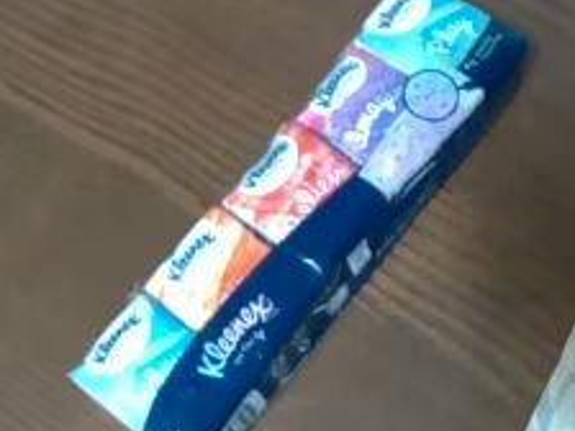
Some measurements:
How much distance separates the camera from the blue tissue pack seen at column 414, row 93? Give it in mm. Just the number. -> 402
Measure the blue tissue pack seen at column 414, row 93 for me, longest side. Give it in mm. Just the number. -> 265
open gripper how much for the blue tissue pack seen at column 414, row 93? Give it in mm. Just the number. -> 78
